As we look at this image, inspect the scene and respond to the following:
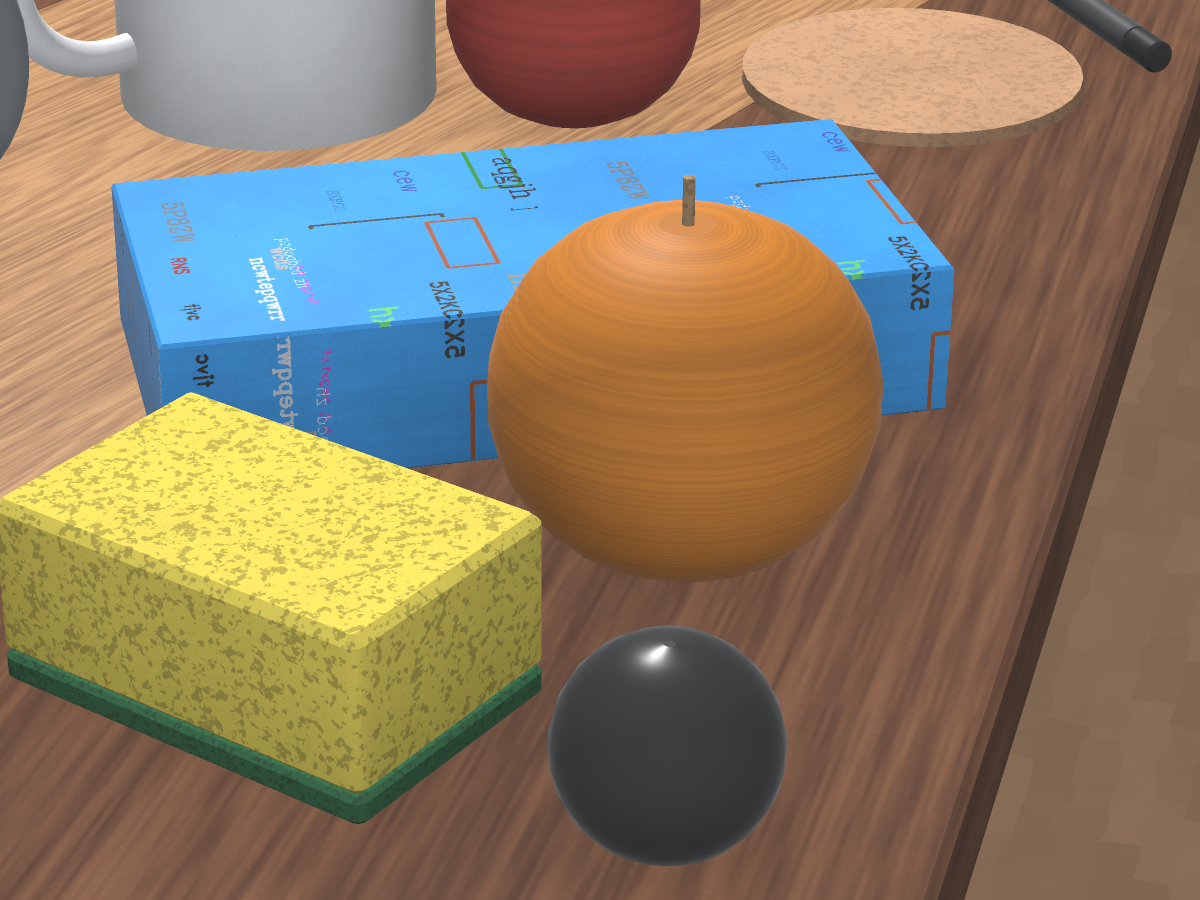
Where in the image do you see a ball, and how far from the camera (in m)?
(667,746), 0.552 m

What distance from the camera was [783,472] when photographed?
0.629m

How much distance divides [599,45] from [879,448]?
17.5cm

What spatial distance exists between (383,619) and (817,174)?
0.228 m

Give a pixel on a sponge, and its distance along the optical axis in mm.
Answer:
(273, 602), 580 mm

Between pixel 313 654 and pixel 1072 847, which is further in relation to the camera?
pixel 1072 847

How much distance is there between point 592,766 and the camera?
0.557 meters

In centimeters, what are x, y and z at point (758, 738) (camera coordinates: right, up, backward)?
(2.8, -5.0, -56.0)

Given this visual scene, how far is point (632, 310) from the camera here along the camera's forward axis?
0.625 meters

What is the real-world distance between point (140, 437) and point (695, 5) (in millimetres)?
281

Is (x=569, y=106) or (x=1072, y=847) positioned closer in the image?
(x=569, y=106)

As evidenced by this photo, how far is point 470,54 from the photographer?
859 mm

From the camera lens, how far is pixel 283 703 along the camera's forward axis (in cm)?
58.6

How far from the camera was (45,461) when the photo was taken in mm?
710

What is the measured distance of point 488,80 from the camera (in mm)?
860

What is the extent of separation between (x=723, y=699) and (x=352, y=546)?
0.272ft

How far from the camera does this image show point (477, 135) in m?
0.875

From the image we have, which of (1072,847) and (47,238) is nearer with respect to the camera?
(47,238)

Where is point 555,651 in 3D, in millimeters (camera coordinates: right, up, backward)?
(-9, -40, -642)
